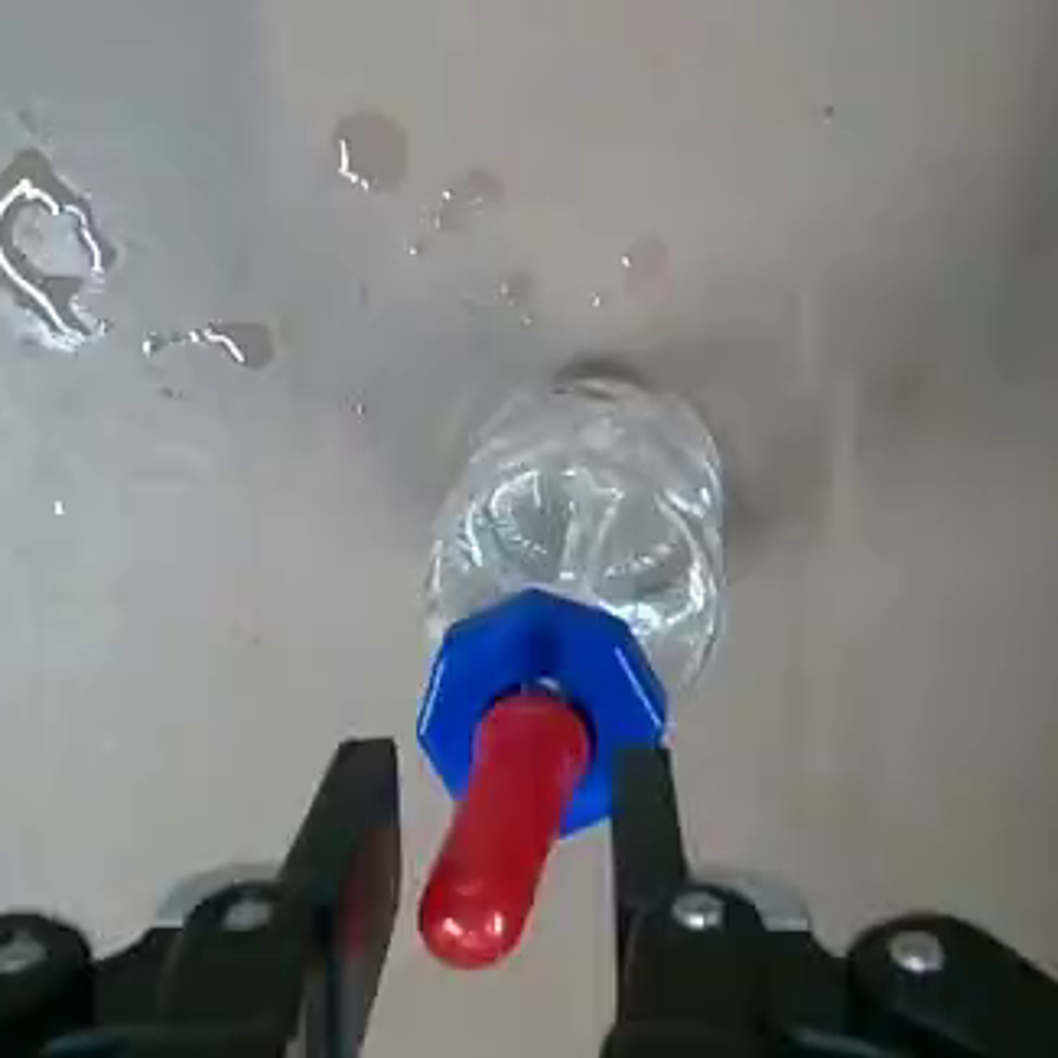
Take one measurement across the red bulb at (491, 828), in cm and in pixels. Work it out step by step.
Real size ≈ 1.2 cm
Opposite edges: (455, 816), (547, 847)
Size in the image = sqrt((547 - 455)^2 + (847 - 816)^2) = 97 px
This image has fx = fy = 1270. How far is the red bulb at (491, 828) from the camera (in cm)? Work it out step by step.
Depth = focal length * real size / size in the image = 1270 * 1.2 / 97 = 15.7 cm
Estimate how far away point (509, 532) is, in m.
0.207
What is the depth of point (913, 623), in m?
0.281
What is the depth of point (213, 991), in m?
0.096
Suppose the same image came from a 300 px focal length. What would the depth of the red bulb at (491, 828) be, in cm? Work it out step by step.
Depth = focal length * real size / size in the image = 300 * 1.2 / 97 = 3.7 cm
